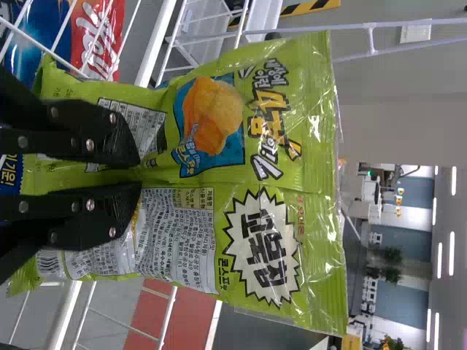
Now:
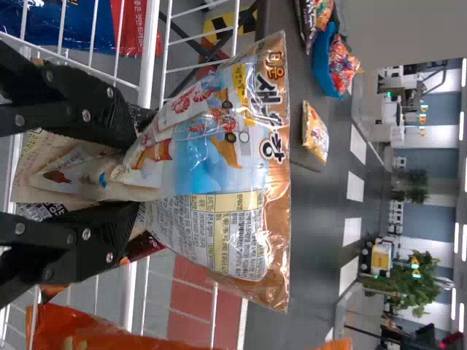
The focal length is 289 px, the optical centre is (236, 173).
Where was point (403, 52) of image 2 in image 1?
[383, 154]
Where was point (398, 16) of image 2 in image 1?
[380, 125]
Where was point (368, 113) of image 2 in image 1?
[348, 189]
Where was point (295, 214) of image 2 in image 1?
hidden
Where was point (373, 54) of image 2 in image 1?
[356, 151]
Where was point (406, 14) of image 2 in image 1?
[386, 124]
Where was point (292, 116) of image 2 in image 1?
hidden
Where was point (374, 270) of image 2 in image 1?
out of view
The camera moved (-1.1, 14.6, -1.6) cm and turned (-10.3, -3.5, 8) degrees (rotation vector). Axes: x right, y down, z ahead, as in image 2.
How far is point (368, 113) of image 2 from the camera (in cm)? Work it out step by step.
Same point in image 1: (348, 189)
Lens distortion: small
Corrected for the turn = (348, 189) rotated by (10.3, 3.5, -8) degrees = (368, 119)
Parallax in y = 119 - 113 = 6 px, too small to triangulate
Depth by eye ~ 554.9 cm
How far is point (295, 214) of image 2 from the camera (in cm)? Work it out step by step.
Same point in image 1: hidden, so can't triangulate
Depth by eye ~ 347.6 cm
